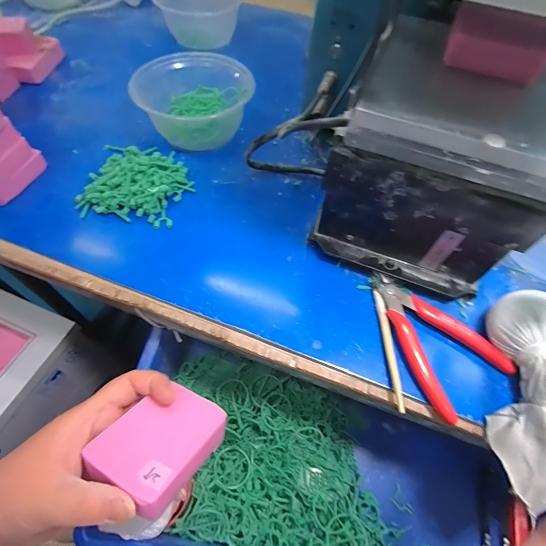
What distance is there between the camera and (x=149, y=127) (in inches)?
16.09

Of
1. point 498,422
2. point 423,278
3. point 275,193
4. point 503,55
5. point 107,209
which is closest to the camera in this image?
point 503,55

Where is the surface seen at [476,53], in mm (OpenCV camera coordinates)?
(129, -140, 207)

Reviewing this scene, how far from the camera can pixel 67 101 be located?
1.433 ft

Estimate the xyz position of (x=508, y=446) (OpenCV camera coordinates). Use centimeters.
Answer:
(16.5, 12.2, 22.9)

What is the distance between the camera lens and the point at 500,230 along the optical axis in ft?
0.76

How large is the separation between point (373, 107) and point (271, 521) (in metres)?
0.35

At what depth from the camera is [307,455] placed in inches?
13.14

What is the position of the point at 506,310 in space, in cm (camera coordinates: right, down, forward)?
(18.3, 3.0, 25.6)

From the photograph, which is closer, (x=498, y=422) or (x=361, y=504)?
(x=498, y=422)

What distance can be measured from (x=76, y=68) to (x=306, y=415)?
0.57 metres

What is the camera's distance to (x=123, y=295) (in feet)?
0.95

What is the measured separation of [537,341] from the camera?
0.24 meters

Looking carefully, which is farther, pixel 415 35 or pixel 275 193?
pixel 275 193

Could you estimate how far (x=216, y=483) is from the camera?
12.23 inches

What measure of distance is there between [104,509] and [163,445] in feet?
0.13

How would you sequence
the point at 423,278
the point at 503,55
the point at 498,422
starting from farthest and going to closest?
1. the point at 423,278
2. the point at 498,422
3. the point at 503,55

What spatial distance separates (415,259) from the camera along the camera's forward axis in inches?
11.51

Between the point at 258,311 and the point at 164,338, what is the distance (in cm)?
12.3

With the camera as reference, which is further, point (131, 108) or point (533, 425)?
point (131, 108)

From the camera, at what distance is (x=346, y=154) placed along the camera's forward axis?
23.2 centimetres

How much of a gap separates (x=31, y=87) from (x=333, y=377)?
1.768 ft

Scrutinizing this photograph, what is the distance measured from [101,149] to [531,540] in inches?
19.05
